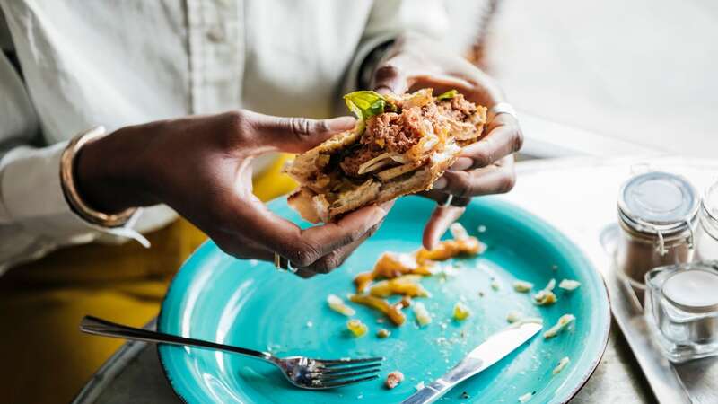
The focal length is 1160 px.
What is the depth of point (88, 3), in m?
0.77
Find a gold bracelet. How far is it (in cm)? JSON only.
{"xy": [73, 189], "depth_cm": 74.0}
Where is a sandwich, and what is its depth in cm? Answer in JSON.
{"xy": [384, 151], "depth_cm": 65.0}
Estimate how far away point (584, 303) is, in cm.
69.8
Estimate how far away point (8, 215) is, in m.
0.78
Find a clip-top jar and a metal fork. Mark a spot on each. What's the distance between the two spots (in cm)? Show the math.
Clip-top jar: at (654, 224), depth ≈ 70.9 cm
Metal fork: at (287, 364), depth ≈ 68.1 cm
Offset in the image plane ≈ 23.7 cm
Depth offset = 70.9 - 68.1 = 2.8 cm
Total distance = sqrt(offset in the image plane^2 + depth offset^2) = sqrt(23.7^2 + 2.8^2) = 23.9 cm
